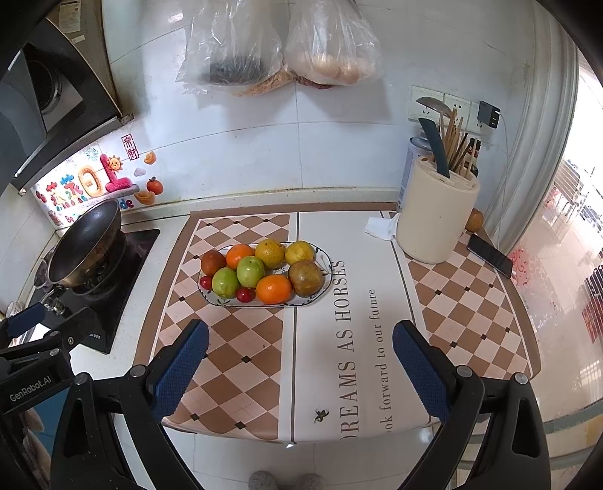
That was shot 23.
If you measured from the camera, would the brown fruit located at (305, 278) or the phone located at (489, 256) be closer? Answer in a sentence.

The brown fruit is nearer the lens.

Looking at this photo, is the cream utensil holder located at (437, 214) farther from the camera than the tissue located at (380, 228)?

no

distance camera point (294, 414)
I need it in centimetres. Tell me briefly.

About 30.3 cm from the camera.

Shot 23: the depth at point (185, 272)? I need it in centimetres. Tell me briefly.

Roughly 50.5 cm from the viewpoint.

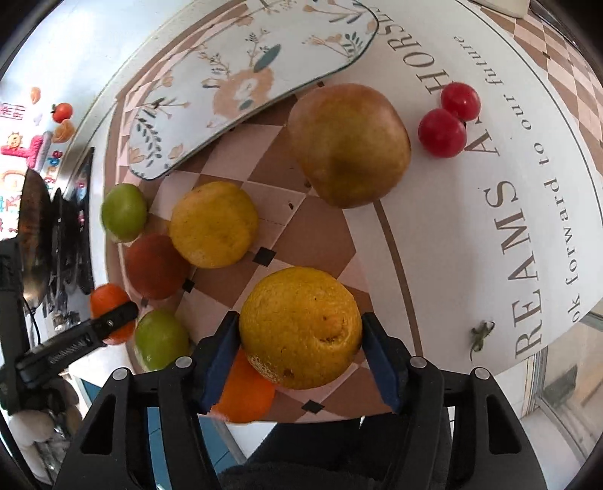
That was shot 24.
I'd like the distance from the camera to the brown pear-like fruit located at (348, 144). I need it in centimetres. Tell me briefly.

Roughly 8.6 cm.

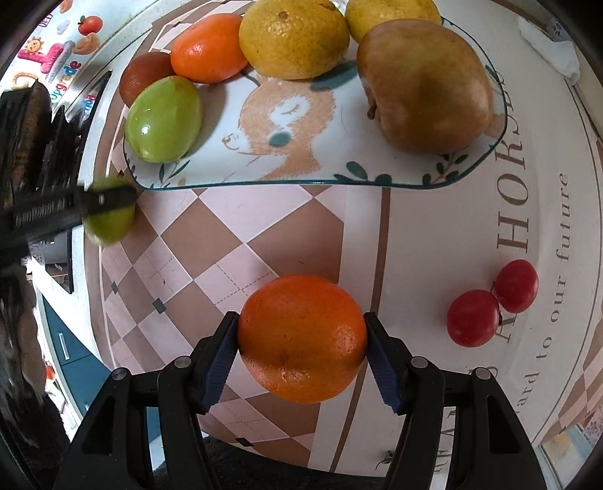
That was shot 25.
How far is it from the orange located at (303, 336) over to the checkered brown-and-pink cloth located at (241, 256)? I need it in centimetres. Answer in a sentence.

It's about 7.7 cm.

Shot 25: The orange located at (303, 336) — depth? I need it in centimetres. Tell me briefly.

Somewhere near 8.4 cm.

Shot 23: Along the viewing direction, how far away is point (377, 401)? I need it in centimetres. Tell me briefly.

Roughly 30.5 cm from the viewpoint.

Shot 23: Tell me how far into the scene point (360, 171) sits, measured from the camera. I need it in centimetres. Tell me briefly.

About 57.0 cm from the camera.

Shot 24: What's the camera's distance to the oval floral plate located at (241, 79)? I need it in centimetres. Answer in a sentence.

I'd estimate 16.1 cm.

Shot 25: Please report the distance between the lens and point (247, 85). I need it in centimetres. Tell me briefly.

About 12.8 cm from the camera.

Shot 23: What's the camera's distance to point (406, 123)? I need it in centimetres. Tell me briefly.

45.3 cm from the camera.

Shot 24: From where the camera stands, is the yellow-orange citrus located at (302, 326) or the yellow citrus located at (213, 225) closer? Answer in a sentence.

It's the yellow-orange citrus.

